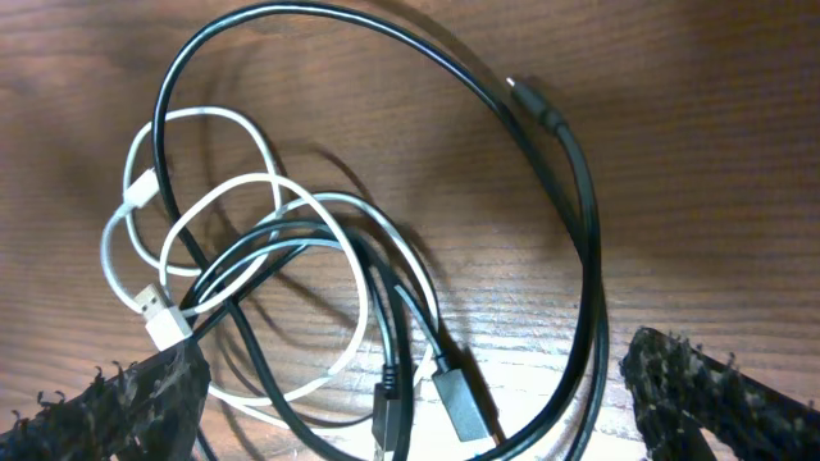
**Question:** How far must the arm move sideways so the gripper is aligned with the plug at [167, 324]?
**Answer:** Left 10.3 cm.

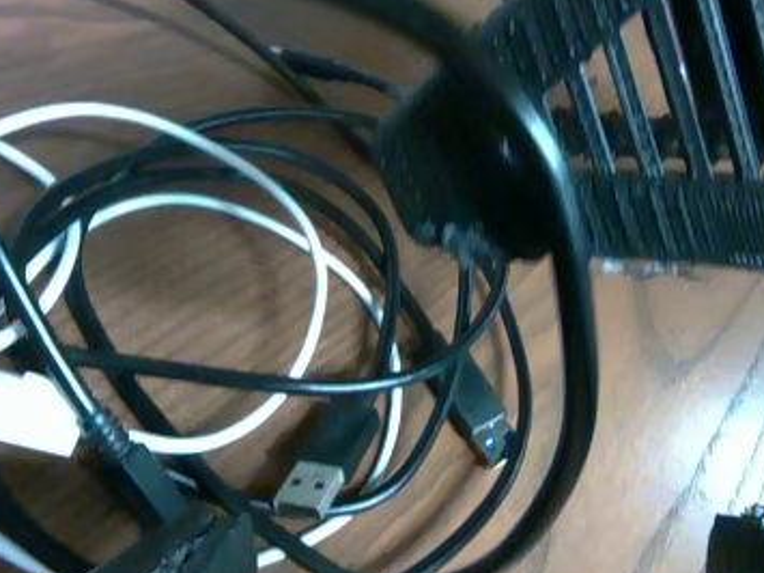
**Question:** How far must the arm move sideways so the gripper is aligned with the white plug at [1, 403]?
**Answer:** Left 9.3 cm.

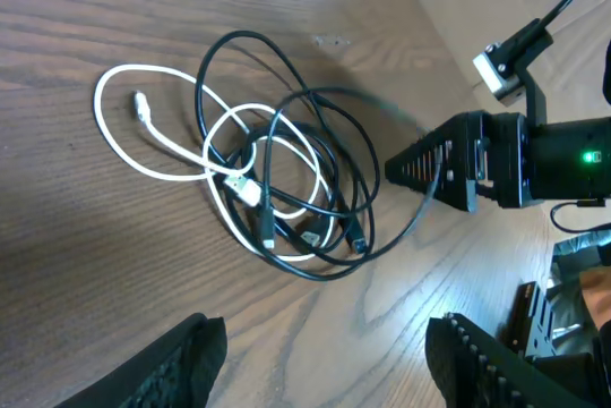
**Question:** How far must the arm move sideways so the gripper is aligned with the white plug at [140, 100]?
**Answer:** Left 11.6 cm.

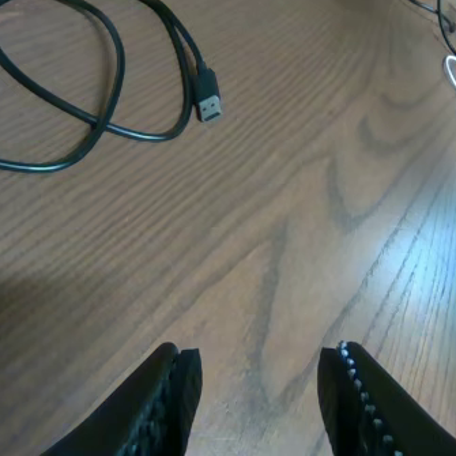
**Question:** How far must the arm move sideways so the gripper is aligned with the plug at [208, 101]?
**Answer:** Left 3.2 cm.

